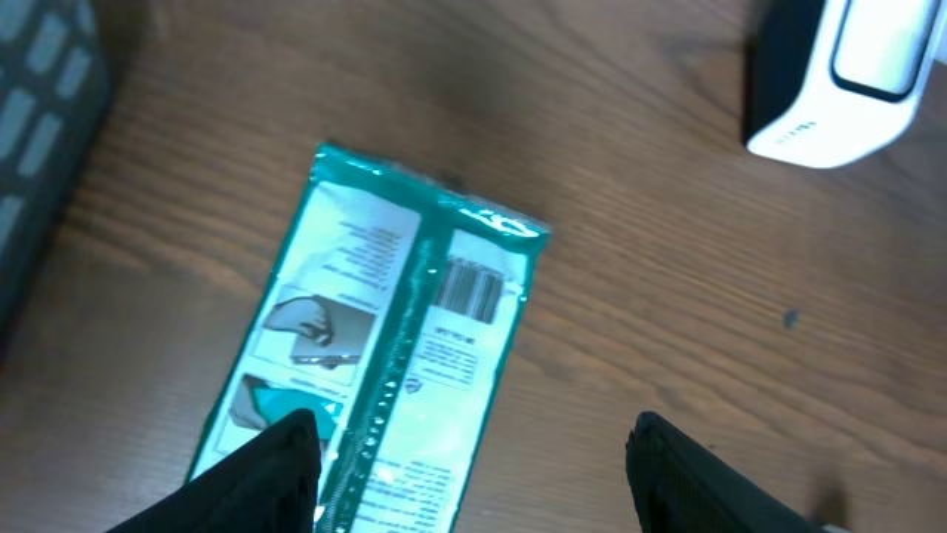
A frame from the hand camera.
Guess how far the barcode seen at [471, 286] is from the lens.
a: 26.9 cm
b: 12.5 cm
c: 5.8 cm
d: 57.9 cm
a
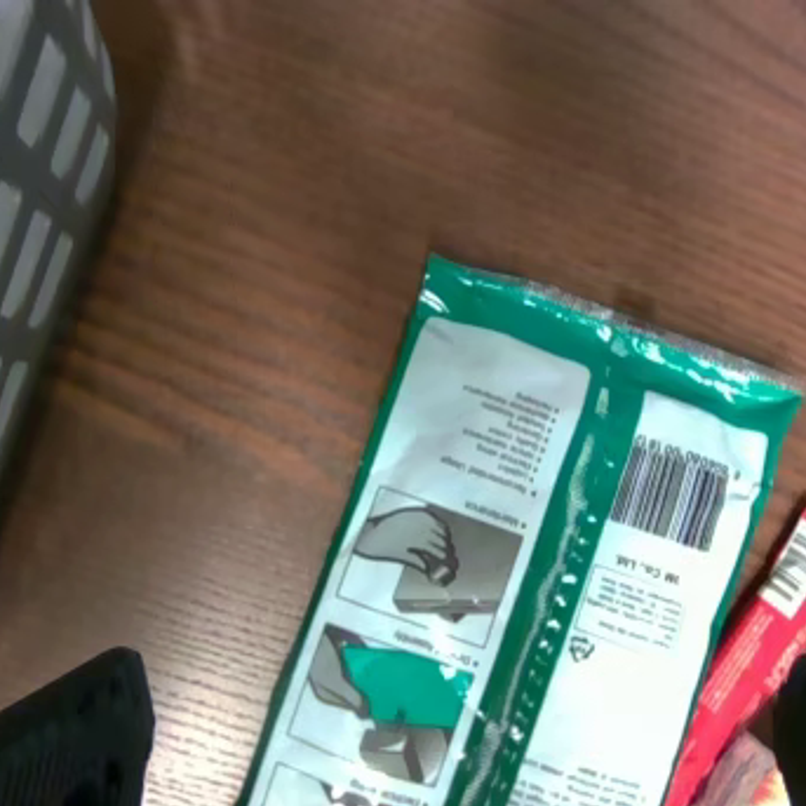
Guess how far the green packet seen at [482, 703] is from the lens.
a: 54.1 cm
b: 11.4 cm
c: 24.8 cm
c
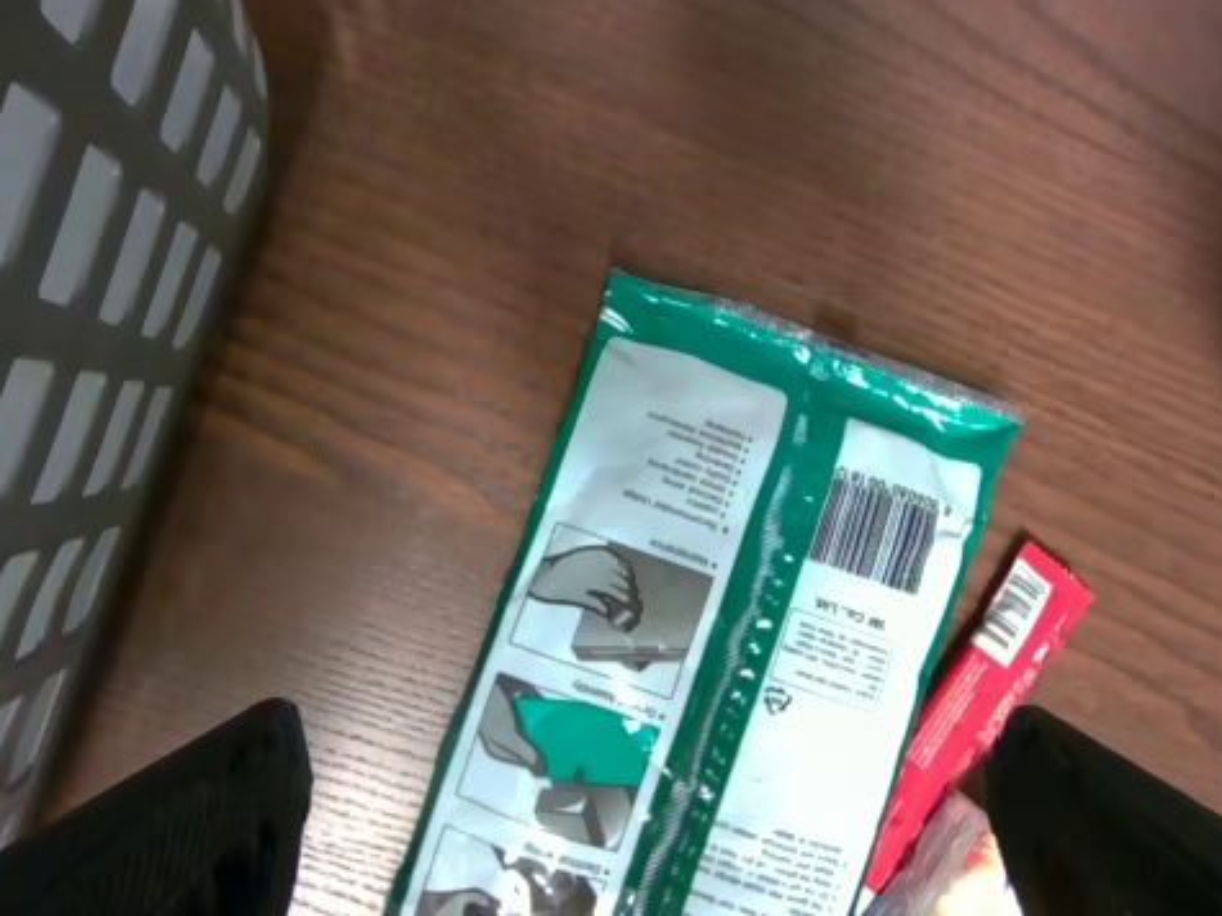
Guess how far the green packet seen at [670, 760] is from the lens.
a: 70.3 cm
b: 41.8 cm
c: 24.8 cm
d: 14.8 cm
c
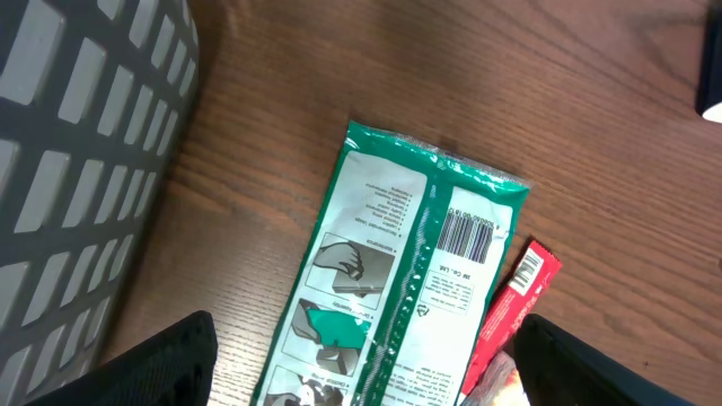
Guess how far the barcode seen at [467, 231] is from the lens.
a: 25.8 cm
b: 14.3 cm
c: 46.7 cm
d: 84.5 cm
a
